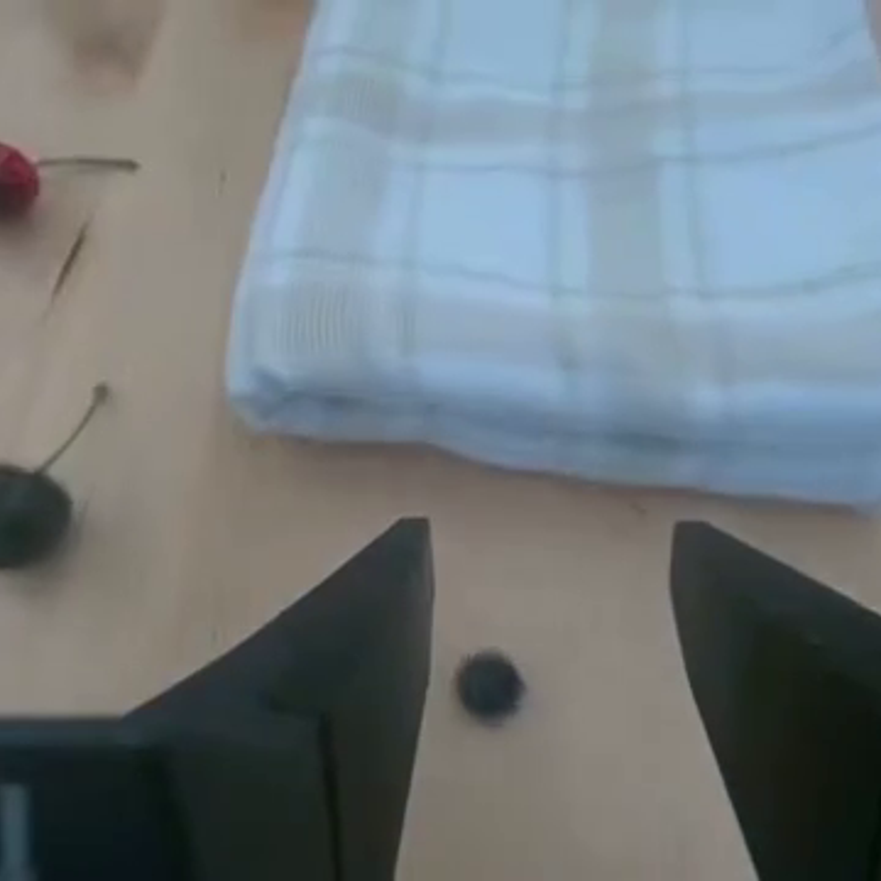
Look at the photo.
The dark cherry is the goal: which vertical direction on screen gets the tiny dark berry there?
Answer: up
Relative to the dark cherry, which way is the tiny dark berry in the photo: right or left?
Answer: right
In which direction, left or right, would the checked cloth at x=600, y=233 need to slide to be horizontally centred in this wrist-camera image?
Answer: left
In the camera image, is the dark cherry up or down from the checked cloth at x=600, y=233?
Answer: down
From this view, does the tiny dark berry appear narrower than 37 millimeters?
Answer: yes
